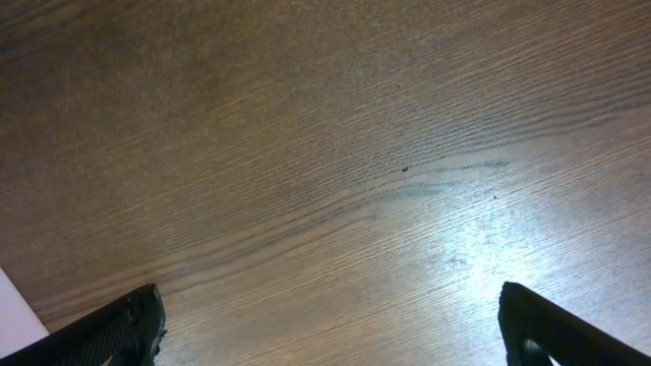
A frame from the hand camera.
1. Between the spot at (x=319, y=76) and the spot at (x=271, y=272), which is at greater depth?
The spot at (x=271, y=272)
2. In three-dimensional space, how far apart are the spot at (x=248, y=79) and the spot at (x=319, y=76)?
4.2 cm
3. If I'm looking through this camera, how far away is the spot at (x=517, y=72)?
20.3 cm
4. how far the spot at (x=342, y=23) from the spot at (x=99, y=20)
13.3 cm
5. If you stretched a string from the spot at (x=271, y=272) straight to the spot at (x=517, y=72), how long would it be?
20.6 cm
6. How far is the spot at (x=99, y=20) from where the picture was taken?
17.7 cm
